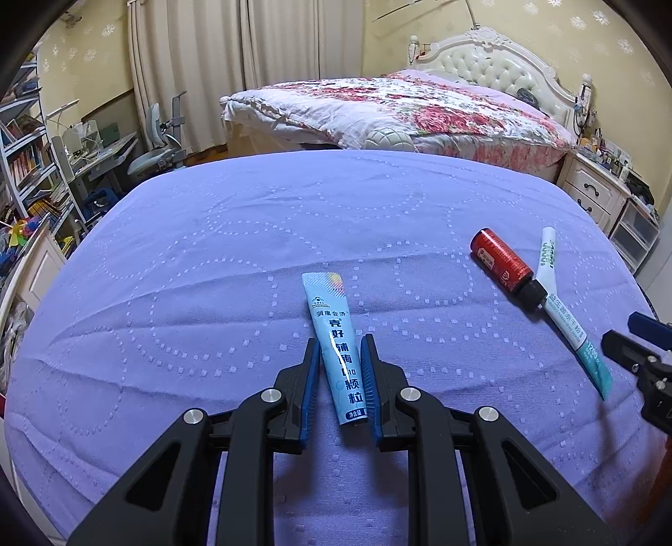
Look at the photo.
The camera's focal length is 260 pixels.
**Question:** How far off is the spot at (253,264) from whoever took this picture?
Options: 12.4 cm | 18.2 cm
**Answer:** 18.2 cm

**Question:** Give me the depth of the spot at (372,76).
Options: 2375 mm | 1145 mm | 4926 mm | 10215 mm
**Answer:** 2375 mm

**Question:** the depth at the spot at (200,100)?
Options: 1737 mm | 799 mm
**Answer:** 1737 mm

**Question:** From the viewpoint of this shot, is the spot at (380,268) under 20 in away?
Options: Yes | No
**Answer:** Yes

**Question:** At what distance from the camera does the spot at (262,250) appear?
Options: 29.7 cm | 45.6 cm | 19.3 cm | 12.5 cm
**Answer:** 19.3 cm

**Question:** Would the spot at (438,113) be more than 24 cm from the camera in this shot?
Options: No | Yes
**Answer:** Yes

